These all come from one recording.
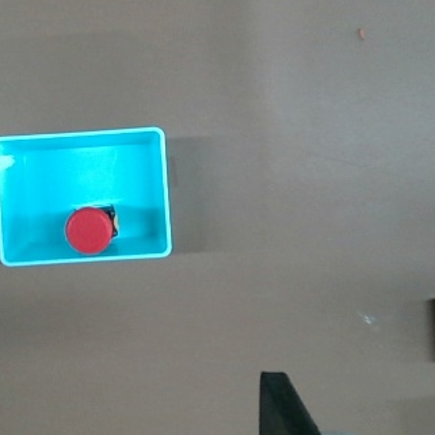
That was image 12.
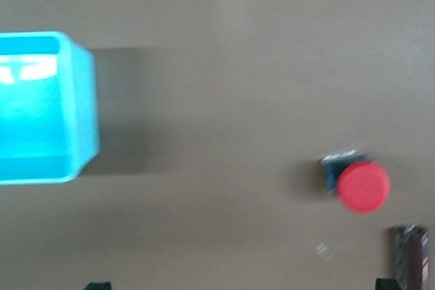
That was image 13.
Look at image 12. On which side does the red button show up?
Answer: left
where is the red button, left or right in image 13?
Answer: right
